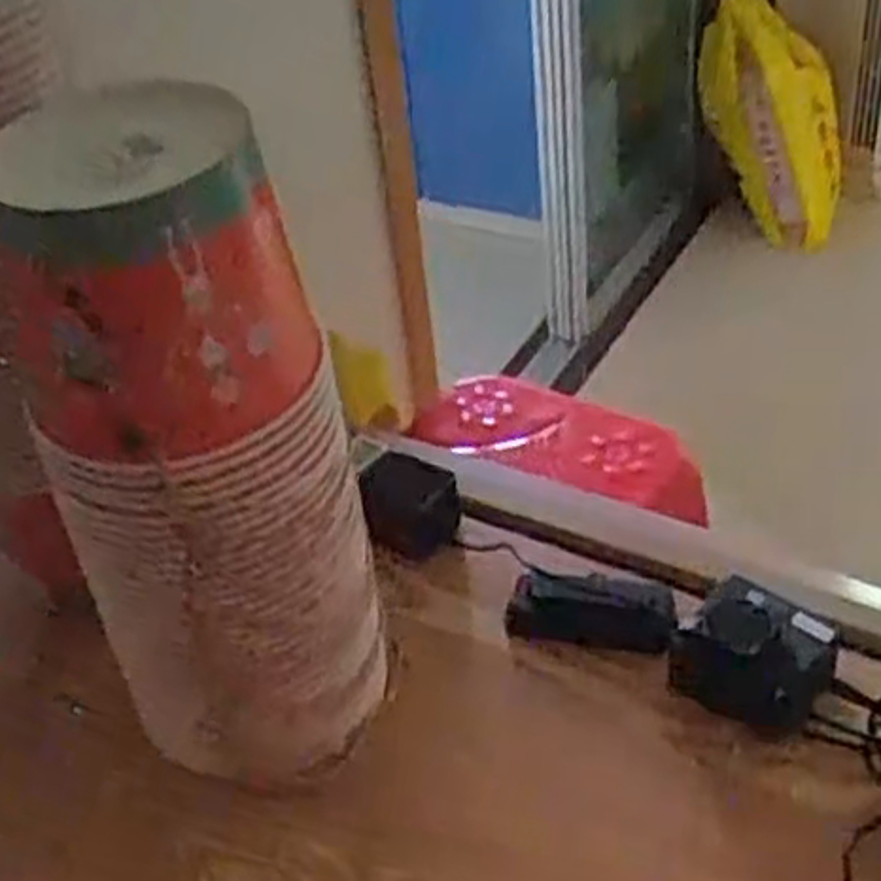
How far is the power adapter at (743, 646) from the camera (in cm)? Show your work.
Endpoints: (682, 622), (821, 695)
True span ≈ 9.6 cm
Apparent span = √((821 − 682)² + (695 − 622)²) = 157 px
Focal length ≈ 1220 px
Depth = focal length × true span ÷ apparent span = 1220 × 9.6 ÷ 157 = 74.6 cm
